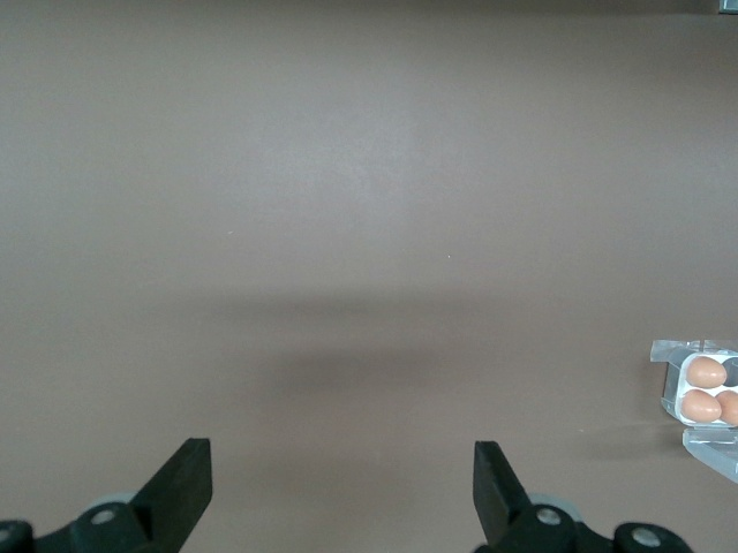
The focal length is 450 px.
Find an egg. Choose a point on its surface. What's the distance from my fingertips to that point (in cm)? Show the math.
Where the fingertips would meet: at (344, 450), depth ~ 16.4 cm
Egg: at (706, 373), depth ~ 56.4 cm
Ahead = object depth - fingertip depth = 56.4 - 16.4 = 40.0 cm
Right of the fingertips ~ 43.6 cm
Down from the fingertips ~ 5.6 cm
Straight-line distance = sqrt(ahead**2 + right**2 + down**2) = sqrt(40.0**2 + 43.6**2 + 5.6**2) = 59.4 cm
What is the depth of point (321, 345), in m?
0.576
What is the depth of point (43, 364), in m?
0.560
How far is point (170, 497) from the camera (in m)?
0.120
